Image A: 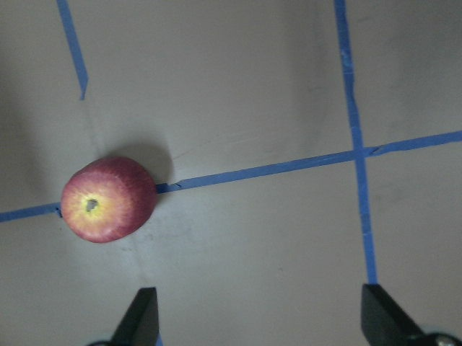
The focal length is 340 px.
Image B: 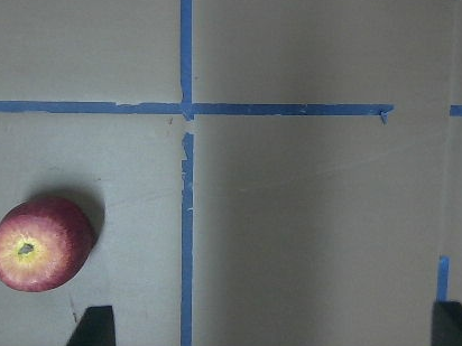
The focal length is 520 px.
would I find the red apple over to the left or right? Left
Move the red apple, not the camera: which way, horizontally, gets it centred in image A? Right
